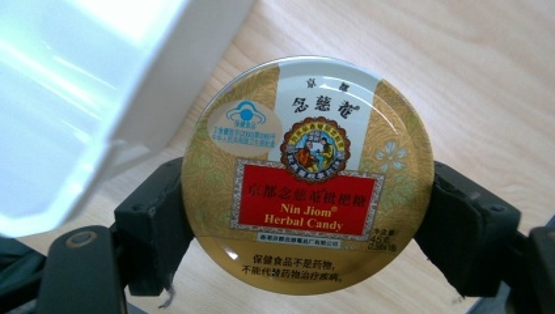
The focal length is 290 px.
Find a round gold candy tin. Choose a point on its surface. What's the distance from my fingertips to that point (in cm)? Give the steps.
Where the fingertips would meet: pixel (299, 173), depth ≈ 11.2 cm
Round gold candy tin: pixel (306, 173), depth ≈ 7.5 cm
Forward = object depth − fingertip depth = 7.5 − 11.2 = -3.7 cm
Right of the fingertips ≈ -0.1 cm
Down from the fingertips ≈ -0.2 cm
Straight-line distance = √(forward² + right² + down²) = √((-3.7)² + (-0.1)² + (-0.2)²) = 3.7 cm
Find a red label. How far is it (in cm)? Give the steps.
Pixel: (284, 203)
Edges: (239, 195), (371, 205)
Span in pixels = √((371 − 239)² + (205 − 195)²) = 132 px
Real span ≈ 3.6 cm
Depth = focal length × real span ÷ span in pixels = 290 × 3.6 ÷ 132 = 7.9 cm
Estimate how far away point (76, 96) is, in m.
0.218
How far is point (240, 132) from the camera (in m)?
0.073
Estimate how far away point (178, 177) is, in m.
0.082
